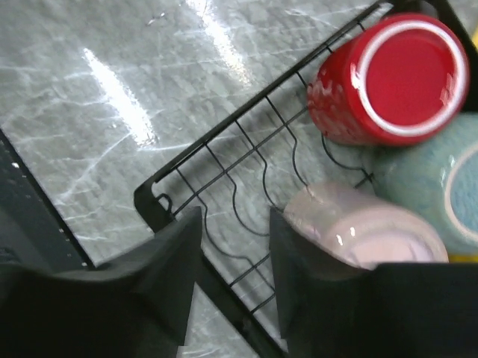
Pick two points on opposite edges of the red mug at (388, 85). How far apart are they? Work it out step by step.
True size ≈ 8.0 cm
Edge pixels: (357, 36), (424, 140)
Size in pixels = √((424 − 357)² + (140 − 36)²) = 124 px
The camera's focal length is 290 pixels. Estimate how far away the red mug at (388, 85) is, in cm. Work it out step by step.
Distance from the camera = focal length × true size ÷ size in pixels = 290 × 8.0 ÷ 124 = 18.7 cm
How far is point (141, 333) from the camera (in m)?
0.065
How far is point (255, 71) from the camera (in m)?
0.289
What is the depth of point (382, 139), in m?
0.193
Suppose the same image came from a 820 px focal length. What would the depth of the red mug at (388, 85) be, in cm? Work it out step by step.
Distance from the camera = focal length × true size ÷ size in pixels = 820 × 8.0 ÷ 124 = 52.9 cm
